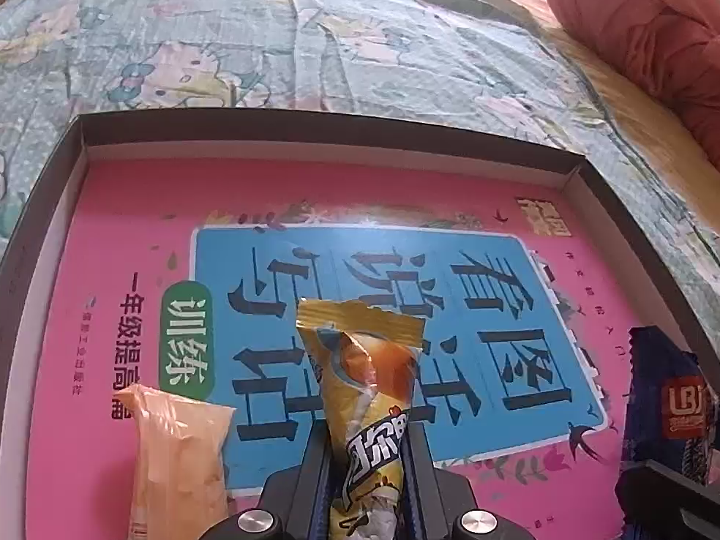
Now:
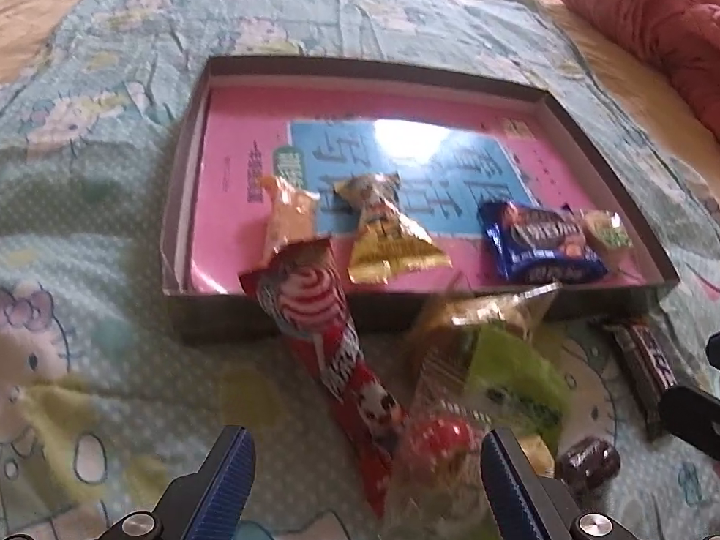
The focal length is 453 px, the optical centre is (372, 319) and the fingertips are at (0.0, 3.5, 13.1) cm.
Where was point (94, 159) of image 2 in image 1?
out of view
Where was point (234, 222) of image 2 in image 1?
[89, 467]
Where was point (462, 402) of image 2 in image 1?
out of view
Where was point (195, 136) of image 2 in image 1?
[39, 267]
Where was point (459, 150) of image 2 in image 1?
[469, 268]
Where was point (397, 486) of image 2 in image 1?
out of view
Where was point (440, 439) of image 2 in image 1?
out of view
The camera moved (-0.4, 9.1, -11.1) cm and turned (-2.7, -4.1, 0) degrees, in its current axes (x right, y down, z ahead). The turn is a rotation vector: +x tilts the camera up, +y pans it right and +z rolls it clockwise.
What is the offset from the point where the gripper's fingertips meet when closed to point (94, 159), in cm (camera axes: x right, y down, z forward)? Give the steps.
In image 1: out of view, so can't triangulate
Estimated depth ≈ 23.1 cm
Right of the camera ≈ -17.4 cm
Down from the camera ≈ -10.0 cm
Offset = (right, down, depth) − fingertips = (-17.4, -10.0, 23.1) − (0.0, 3.5, 13.1) = (-17.4, -13.5, 10.0) cm
Between the fingers? no
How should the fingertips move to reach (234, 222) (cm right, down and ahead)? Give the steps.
In image 1: (89, 467)
Lens distortion: too large to triangulate
Estimated depth ≈ 23.1 cm
Right of the camera ≈ -7.4 cm
Down from the camera ≈ -5.2 cm
Offset = (right, down, depth) − fingertips = (-7.4, -5.2, 23.1) − (0.0, 3.5, 13.1) = (-7.4, -8.7, 10.0) cm
Between the fingers? no
